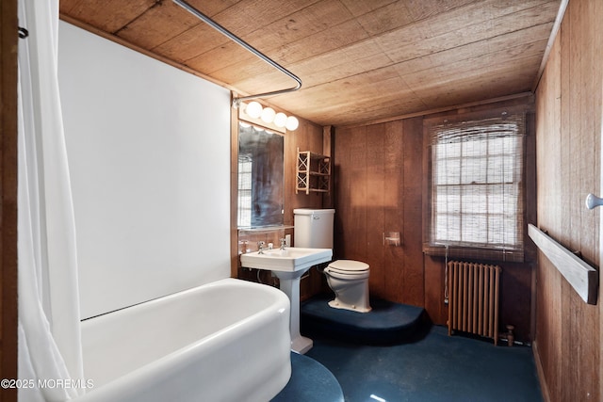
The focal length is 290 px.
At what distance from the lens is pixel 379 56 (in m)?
1.98

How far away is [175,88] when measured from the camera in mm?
2121

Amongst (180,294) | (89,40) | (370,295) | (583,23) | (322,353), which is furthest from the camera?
(370,295)

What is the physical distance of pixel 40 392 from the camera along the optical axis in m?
0.84

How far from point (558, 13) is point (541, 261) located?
1743 millimetres

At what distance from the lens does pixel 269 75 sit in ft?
7.73

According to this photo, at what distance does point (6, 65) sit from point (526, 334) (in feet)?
11.9

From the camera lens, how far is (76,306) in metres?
1.03

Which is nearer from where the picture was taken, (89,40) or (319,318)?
(89,40)

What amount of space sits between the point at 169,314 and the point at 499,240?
283cm

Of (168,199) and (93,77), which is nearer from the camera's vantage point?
(93,77)

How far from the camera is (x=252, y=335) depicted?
5.06 ft

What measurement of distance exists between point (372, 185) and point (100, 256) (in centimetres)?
275

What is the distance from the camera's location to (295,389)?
184 centimetres

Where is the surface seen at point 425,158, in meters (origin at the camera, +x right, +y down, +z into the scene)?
(1.32, -0.45, 3.14)

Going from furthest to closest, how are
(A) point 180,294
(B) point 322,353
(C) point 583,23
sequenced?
1. (B) point 322,353
2. (A) point 180,294
3. (C) point 583,23

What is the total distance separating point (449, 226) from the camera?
297cm

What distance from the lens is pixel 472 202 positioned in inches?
112

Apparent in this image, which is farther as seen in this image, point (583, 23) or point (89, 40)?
point (89, 40)

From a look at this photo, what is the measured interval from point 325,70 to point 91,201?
5.83ft

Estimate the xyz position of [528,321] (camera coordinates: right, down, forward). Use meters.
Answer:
(2.03, 1.08, 2.64)

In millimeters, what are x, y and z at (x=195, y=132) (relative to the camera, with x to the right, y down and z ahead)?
(-816, -529, 2270)

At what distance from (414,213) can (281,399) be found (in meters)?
2.26
